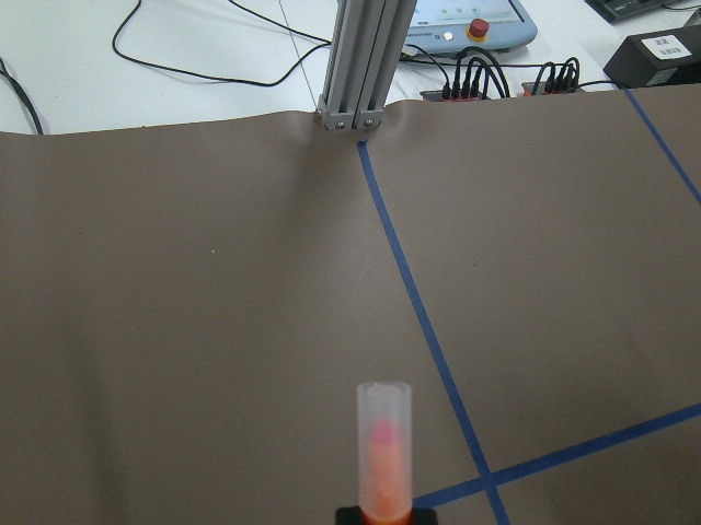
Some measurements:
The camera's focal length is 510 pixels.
1. Let me know the depth of the spot at pixel column 510, row 461. Use millimetres. A rough figure will do. Leave out the unit.
418
2. Compute the depth of the spot at pixel column 646, row 335 in camera coordinates. Use millimetres. A rough figure will do. Leave out the unit.
503
3. Distance of the spot at pixel column 675, row 206 from the lens in millimetres? A rough figure will do. Leave out the unit.
597
4. i need the depth for the spot at pixel column 502, row 220
Use millimetres. A rough figure will do. Leave out the unit.
539
5. The spot at pixel column 311, row 130 or the spot at pixel column 318, row 361, farther from camera?
spot at pixel column 311, row 130
6. how far away is the spot at pixel column 646, row 335 from the spot at pixel column 510, row 461
Use millimetres. A rough figure will do. Leave out the unit.
204
